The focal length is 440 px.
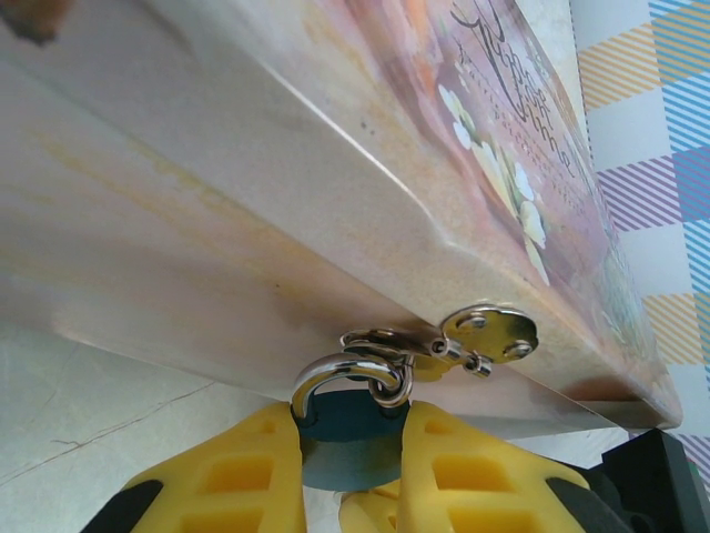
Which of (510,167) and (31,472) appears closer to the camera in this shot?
(510,167)

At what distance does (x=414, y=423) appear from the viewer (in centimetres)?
8.2

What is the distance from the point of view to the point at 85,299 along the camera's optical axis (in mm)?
86

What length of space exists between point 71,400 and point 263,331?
0.080 metres

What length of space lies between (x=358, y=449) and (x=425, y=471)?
2.3cm

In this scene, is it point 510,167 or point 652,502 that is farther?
point 652,502

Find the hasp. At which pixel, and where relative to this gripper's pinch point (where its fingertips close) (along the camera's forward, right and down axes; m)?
[488, 334], offset (-0.023, 0.022, -0.024)

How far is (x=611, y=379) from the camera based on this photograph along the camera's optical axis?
0.098 meters

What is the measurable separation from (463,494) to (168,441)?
118 millimetres

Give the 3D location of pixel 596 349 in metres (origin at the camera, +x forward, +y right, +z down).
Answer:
(0.084, 0.048, 0.016)

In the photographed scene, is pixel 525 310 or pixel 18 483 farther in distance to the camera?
pixel 18 483

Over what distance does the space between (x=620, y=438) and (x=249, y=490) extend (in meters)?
0.572

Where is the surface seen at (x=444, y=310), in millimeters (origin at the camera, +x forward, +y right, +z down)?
(67, 15, 6)

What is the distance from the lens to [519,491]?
0.206ft

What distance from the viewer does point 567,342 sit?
7.8 centimetres

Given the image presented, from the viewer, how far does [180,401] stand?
5.92 inches

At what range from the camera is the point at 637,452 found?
0.449 ft

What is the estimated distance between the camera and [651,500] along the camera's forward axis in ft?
0.414
